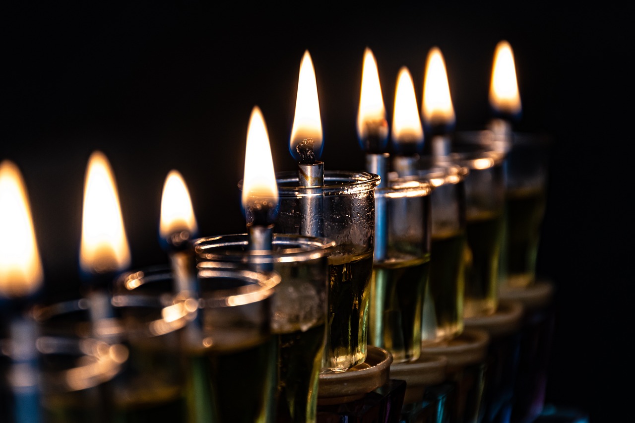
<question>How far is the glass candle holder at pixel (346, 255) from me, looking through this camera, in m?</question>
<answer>approx. 0.302 m</answer>
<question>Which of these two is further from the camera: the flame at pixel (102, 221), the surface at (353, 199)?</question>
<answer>the surface at (353, 199)</answer>
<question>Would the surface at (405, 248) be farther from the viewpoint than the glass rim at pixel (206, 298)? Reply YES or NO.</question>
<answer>YES</answer>
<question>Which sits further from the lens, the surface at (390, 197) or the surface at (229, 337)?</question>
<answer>the surface at (390, 197)</answer>
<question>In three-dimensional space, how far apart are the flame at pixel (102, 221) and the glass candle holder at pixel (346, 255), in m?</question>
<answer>approx. 0.070 m</answer>
